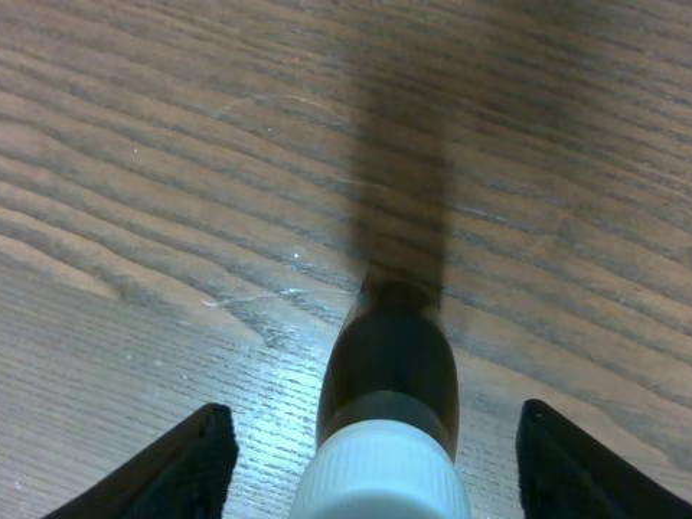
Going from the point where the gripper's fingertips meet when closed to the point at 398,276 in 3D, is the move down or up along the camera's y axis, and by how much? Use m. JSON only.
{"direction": "up", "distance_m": 0.028}

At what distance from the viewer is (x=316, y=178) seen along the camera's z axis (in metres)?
0.173

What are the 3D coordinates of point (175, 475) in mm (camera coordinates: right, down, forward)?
(-25, 32, 70)

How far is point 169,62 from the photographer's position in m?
0.175

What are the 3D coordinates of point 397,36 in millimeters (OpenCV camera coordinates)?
(18, -79, 165)

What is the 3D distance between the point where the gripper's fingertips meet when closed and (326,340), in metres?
0.085

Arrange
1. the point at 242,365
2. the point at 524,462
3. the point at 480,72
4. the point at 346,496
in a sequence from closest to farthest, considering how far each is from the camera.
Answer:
1. the point at 346,496
2. the point at 524,462
3. the point at 480,72
4. the point at 242,365

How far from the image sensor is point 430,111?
0.166 meters

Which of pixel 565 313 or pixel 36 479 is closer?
pixel 565 313

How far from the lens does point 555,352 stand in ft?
0.560

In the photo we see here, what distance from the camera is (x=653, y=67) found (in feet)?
0.513

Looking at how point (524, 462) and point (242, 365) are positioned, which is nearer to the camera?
point (524, 462)

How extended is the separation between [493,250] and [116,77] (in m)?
0.154

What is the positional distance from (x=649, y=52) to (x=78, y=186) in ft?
0.702

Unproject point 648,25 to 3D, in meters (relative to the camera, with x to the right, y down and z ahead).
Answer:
(0.104, -0.080, 0.155)

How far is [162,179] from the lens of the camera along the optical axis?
7.08 inches

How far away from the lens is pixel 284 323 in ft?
0.593

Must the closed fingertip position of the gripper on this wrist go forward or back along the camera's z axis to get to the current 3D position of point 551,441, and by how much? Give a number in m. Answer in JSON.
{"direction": "back", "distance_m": 0.019}

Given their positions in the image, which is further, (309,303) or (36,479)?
(36,479)

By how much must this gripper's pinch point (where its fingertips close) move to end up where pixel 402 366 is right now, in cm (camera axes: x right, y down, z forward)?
(1.0, -1.0, 0.8)

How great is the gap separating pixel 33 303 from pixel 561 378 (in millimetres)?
208

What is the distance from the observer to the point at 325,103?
0.170m

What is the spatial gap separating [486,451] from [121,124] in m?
0.187

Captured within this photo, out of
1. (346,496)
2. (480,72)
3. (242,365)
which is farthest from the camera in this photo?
(242,365)

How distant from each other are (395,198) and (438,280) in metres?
0.034

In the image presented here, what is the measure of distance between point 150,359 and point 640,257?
190 millimetres

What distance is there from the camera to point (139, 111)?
17.8cm
